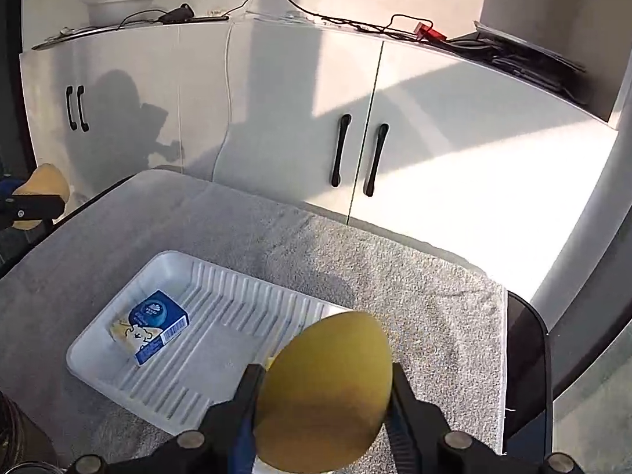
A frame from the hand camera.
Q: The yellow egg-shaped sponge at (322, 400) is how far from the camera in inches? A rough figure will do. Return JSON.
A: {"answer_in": 4}
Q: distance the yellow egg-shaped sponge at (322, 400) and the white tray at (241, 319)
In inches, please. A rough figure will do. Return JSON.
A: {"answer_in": 12}
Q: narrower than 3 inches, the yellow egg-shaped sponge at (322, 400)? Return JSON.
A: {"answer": true}
